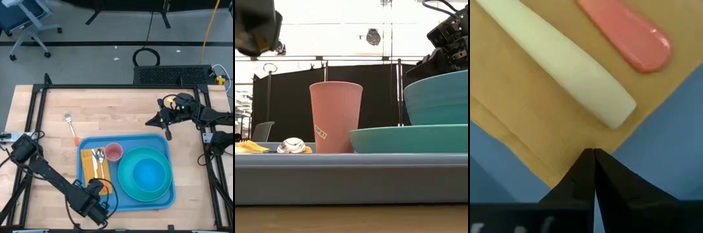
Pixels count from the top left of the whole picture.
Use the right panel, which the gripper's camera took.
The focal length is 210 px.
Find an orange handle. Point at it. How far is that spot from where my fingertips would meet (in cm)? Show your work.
Where the fingertips would meet: at (591, 155), depth ≈ 11.0 cm
Orange handle: at (625, 32), depth ≈ 10.1 cm
Forward = object depth − fingertip depth = 10.1 − 11.0 = -0.9 cm
Right of the fingertips ≈ 1.6 cm
Down from the fingertips ≈ -6.1 cm
Total distance = √(forward² + right² + down²) = √((-0.9)² + 1.6² + (-6.1)²) = 6.4 cm
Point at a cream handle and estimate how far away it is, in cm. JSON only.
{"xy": [557, 62], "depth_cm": 9.8}
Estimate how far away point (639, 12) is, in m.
0.10
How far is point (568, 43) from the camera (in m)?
0.10
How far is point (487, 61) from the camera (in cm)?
10.4
